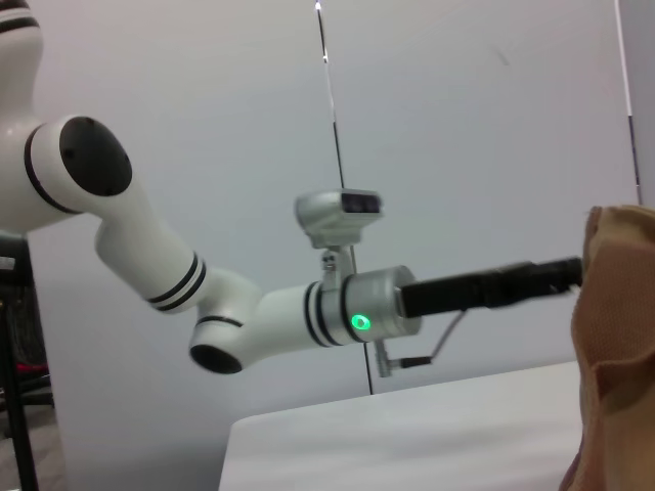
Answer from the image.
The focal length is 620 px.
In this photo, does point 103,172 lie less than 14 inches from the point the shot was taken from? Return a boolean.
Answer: False
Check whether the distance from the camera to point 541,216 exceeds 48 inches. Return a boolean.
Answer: False
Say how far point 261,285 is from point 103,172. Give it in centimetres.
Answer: roughly 39 centimetres
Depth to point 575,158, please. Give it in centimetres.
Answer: Maybe 87 centimetres.
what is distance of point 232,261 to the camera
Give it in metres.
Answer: Its depth is about 0.83 metres.
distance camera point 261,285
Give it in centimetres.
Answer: 83 centimetres from the camera.
